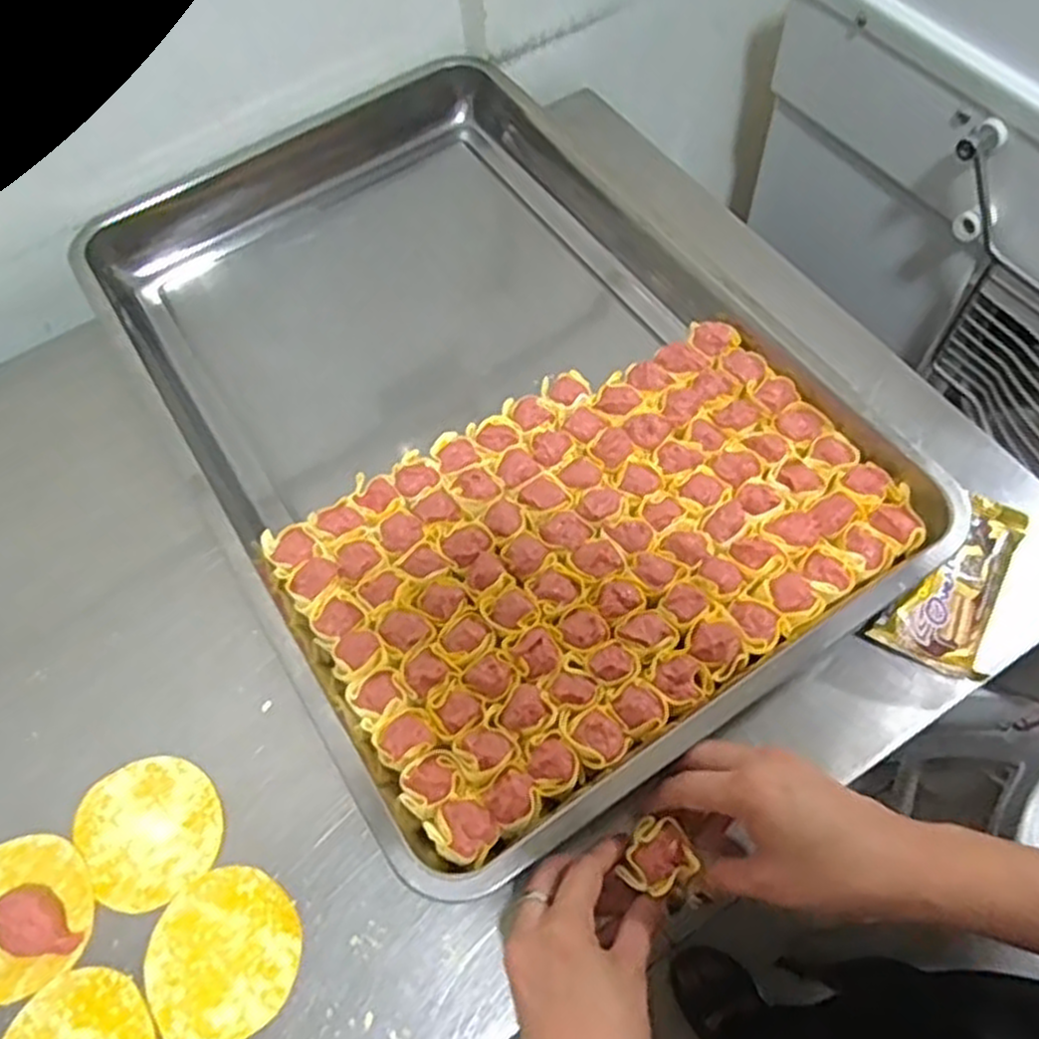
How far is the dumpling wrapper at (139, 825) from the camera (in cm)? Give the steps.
Opposite edges: (147, 757), (147, 913)
Physical span ~ 9.1 cm
Span in pixels = 913 - 757 = 156 px
Focal length ~ 800 px
Distance from the camera = focal length * physical span / span in pixels = 800 * 9.1 / 156 = 46.7 cm
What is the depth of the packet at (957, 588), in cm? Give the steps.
Opposite edges: (995, 501), (919, 664)
Physical span ~ 10.9 cm
Span in pixels = sqrt((995 - 919)**2 + (664 - 501)**2) = 180 px
Distance from the camera = focal length * physical span / span in pixels = 800 * 10.9 / 180 = 48.4 cm
